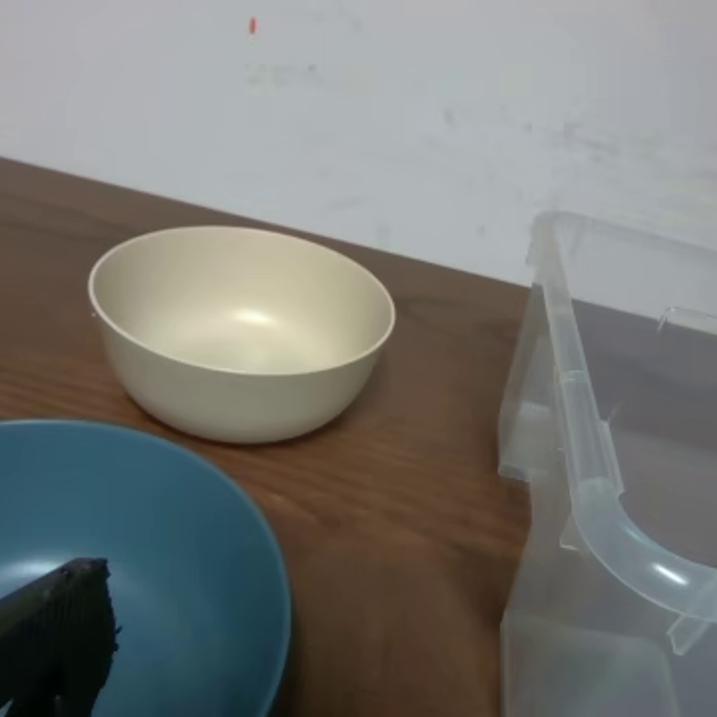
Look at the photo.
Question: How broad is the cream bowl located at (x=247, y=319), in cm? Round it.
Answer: 15 cm

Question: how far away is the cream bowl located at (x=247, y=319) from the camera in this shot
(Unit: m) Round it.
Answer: 0.44 m

